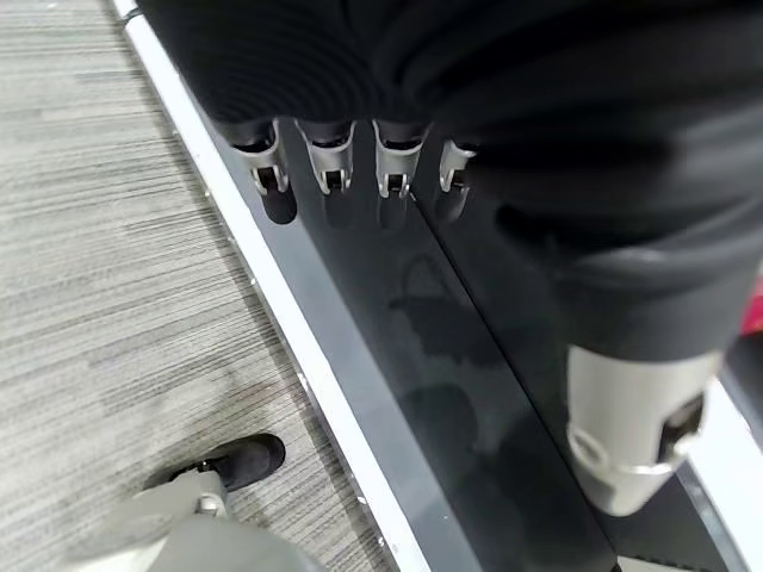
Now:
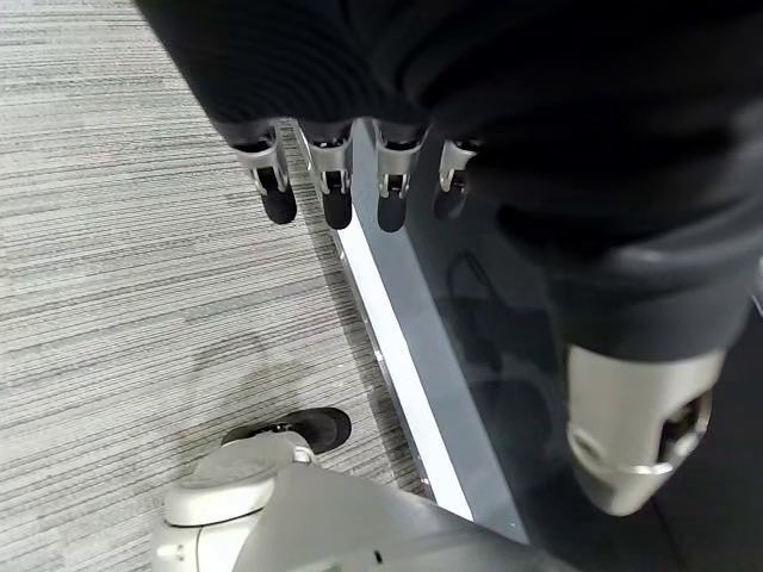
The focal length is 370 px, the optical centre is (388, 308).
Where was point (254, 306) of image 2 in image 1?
[167, 339]
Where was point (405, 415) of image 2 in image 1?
[334, 432]
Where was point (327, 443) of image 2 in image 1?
[260, 471]
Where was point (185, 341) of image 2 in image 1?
[91, 386]
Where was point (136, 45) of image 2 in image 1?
[11, 77]
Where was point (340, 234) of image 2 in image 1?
[247, 257]
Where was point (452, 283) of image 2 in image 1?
[368, 294]
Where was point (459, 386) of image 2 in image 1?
[384, 394]
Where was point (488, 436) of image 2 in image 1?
[416, 438]
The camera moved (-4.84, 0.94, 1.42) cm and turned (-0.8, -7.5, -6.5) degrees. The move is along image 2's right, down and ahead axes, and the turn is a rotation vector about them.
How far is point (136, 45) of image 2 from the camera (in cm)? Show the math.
In image 1: (11, 77)
Lens distortion: too large to triangulate
Depth ≈ 65.3 cm
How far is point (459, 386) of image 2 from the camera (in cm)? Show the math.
In image 1: (384, 394)
Lens distortion: small
Corrected for the turn = (384, 394) rotated by (0.8, 7.5, 6.5) degrees = (423, 391)
Shift in x = 423 - 459 = -36 px
Pixels from centre = 423 - 388 = 35 px
Depth = (focal length · move right - pixels from centre · move ahead) / shift = (370 · (-4.84) - 35 · 1.42) / (-36) = (-1790.8 - 49.7) / (-36) = -1840.5 / (-36) = 51.1 cm
